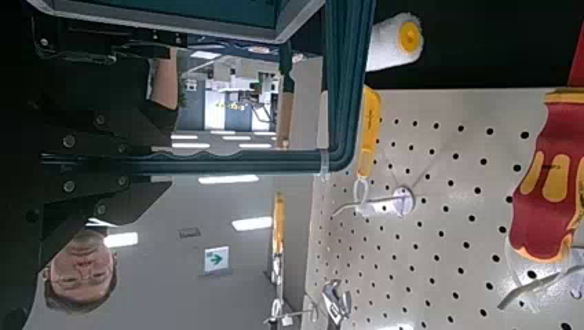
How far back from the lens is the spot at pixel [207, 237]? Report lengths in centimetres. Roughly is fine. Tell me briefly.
I'd say 285cm.
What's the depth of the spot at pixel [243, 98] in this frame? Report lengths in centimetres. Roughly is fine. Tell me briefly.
553cm, roughly.
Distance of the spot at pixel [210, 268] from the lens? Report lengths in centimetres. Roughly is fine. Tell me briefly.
That's 264cm.
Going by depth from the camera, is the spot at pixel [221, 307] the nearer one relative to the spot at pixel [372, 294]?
No.
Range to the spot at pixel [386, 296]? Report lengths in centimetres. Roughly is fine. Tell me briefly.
Around 39cm.
